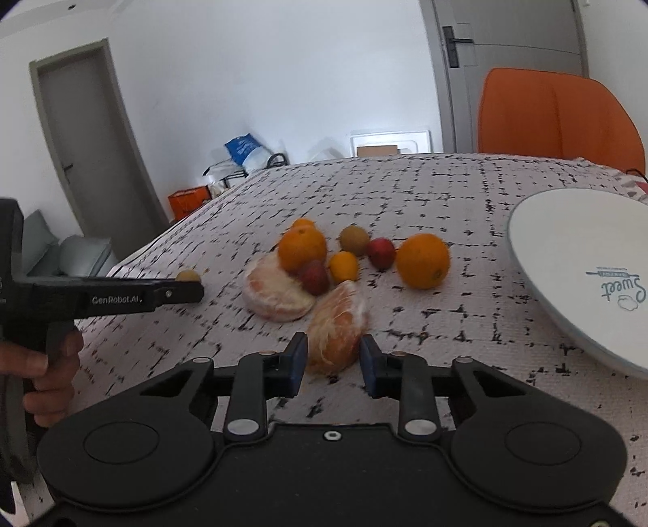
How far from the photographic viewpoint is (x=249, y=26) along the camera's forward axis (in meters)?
1.415

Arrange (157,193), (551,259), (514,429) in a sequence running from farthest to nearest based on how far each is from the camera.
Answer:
1. (157,193)
2. (551,259)
3. (514,429)

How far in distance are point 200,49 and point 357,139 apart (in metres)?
1.363

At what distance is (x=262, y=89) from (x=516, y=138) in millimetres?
1680

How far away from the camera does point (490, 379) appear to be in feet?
0.246

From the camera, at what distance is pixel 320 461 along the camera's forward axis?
48 mm

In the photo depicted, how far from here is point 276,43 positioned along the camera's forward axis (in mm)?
1457

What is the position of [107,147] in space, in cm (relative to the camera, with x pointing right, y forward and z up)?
(-196.5, 192.9, 104.5)

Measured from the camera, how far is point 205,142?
2077 millimetres

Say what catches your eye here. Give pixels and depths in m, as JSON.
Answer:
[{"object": "white shallow ceramic plate", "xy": [567, 260], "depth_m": 0.180}, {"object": "small orange citrus", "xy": [343, 266], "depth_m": 0.220}, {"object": "brownish-green round fruit", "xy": [353, 239], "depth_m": 0.248}, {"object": "peeled orange-pink citrus wedge", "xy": [337, 327], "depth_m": 0.140}]

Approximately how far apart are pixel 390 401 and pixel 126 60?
123.35 inches

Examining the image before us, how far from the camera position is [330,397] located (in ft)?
0.497

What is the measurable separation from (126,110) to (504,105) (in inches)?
115.28

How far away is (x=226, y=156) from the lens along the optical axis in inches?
82.71

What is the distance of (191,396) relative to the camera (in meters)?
0.067

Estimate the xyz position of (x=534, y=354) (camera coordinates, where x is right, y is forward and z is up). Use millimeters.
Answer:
(114, 138, -49)

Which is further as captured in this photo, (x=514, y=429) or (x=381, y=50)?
(x=381, y=50)
